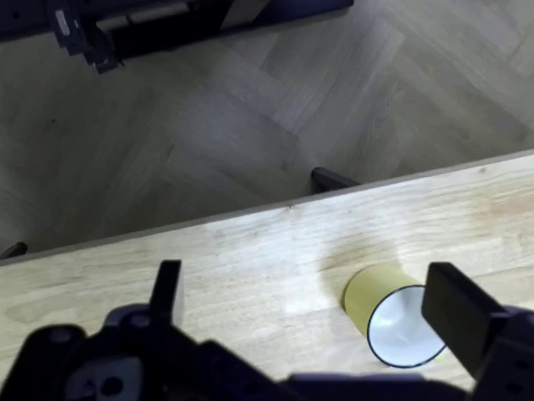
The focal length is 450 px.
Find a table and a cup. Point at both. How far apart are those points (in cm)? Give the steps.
Table: at (244, 258), depth ≈ 52.9 cm
Cup: at (388, 317), depth ≈ 55.4 cm
Offset in the image plane ≈ 19.3 cm
Depth offset = 55.4 - 52.9 = 2.5 cm
Total distance = sqrt(offset in the image plane^2 + depth offset^2) = sqrt(19.3^2 + 2.5^2) = 19.5 cm
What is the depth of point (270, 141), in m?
1.234
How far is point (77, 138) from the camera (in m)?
1.180
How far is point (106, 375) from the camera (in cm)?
11.2
